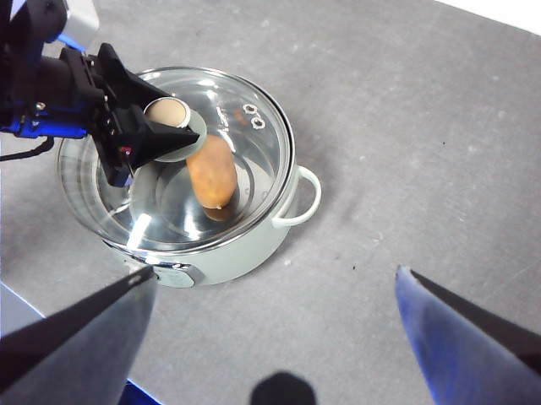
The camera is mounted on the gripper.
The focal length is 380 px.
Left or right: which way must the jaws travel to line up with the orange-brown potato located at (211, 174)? Left.
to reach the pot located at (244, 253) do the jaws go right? No.
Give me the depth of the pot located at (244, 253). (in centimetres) 40.9 cm.
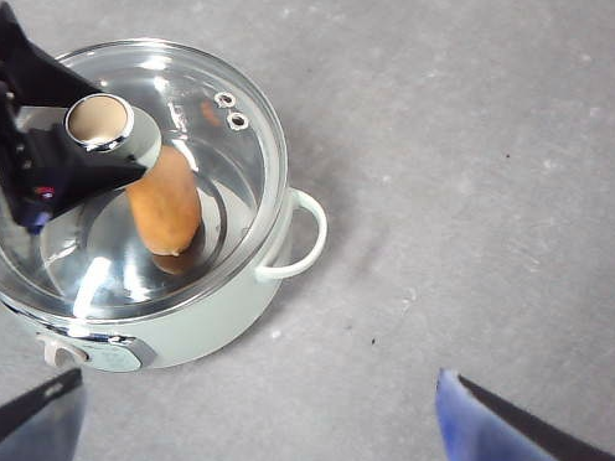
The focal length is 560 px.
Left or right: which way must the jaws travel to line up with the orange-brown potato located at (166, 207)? Left.
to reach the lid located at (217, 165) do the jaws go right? No.
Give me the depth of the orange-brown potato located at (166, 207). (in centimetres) 42.9 cm.
